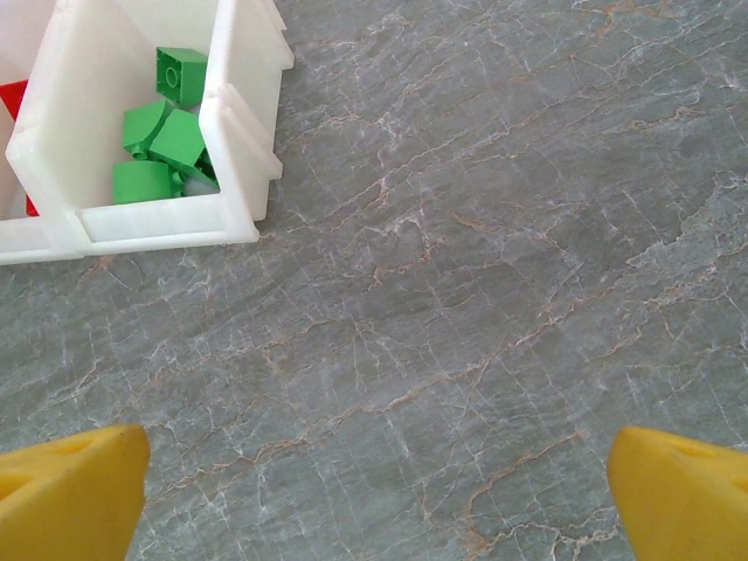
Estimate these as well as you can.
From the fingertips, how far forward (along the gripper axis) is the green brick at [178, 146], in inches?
About 8.5 in.
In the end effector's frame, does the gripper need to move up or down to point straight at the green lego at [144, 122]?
Up.
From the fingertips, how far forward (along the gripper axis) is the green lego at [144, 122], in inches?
About 9.4 in.
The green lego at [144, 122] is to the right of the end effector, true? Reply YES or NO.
NO.
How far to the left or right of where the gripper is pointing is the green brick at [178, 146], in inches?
Left 4.9 in.
